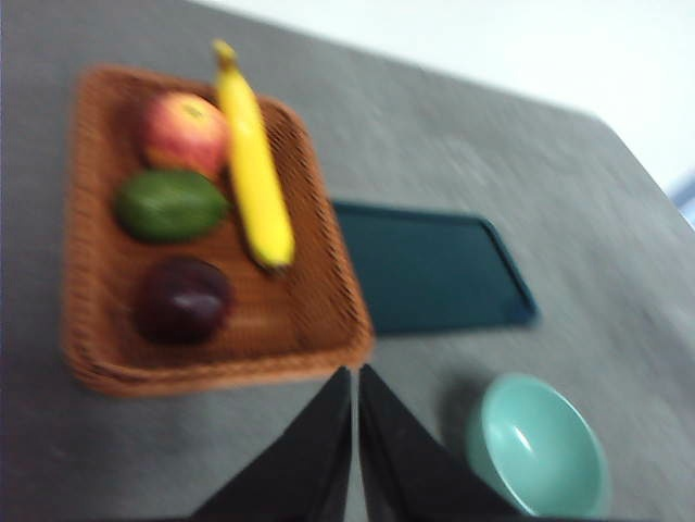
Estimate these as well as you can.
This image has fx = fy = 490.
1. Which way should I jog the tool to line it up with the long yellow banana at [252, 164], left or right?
left
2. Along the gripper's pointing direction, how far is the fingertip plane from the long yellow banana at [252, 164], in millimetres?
approx. 321 mm
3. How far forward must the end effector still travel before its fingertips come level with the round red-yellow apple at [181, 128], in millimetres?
approx. 293 mm
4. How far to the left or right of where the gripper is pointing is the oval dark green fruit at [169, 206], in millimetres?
135 mm left
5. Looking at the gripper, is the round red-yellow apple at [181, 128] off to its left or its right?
left
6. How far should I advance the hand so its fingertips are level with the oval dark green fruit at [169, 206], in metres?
approx. 0.243 m
